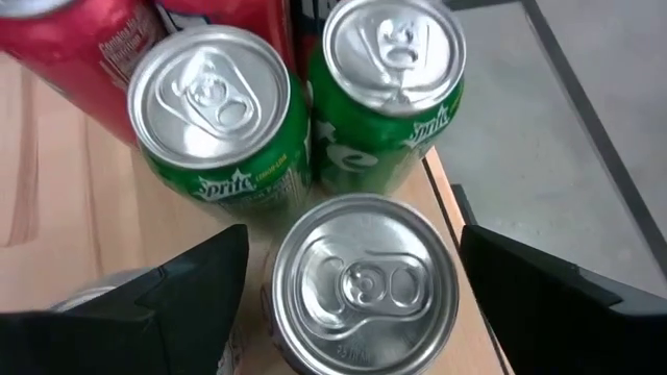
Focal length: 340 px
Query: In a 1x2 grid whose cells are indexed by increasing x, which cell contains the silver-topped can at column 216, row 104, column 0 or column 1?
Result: column 0
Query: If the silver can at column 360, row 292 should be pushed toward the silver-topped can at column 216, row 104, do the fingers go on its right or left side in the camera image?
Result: right
